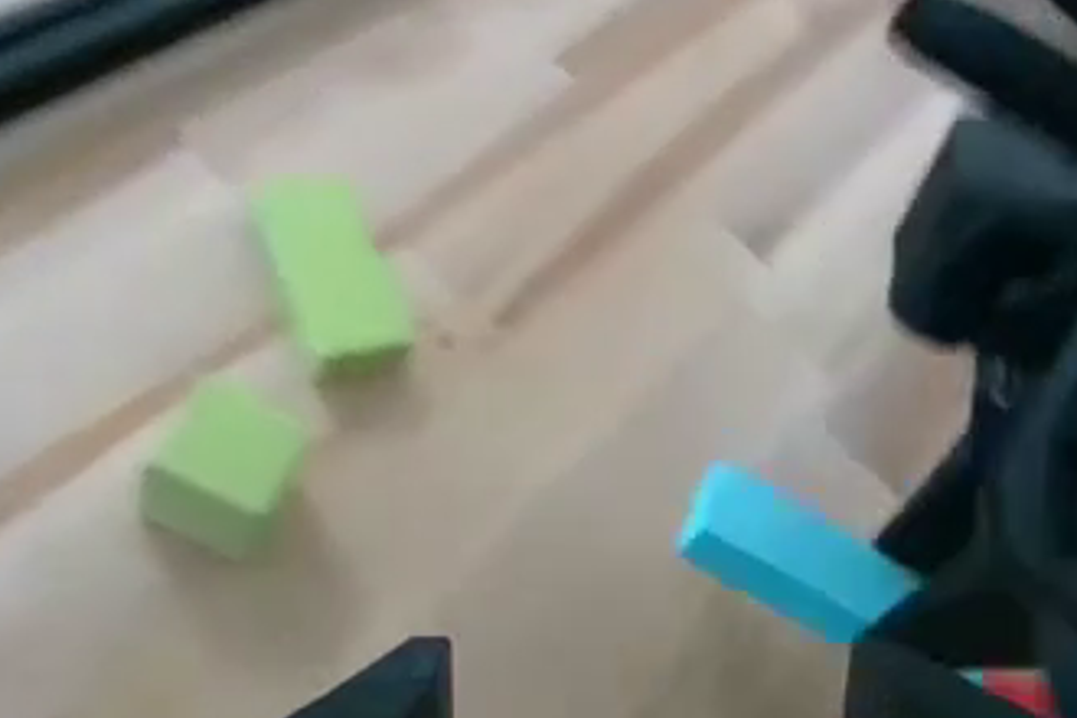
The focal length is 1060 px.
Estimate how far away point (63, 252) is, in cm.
28.9
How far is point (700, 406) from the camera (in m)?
0.354
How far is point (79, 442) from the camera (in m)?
0.267
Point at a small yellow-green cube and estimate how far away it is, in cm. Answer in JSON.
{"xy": [220, 471], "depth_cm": 25.0}
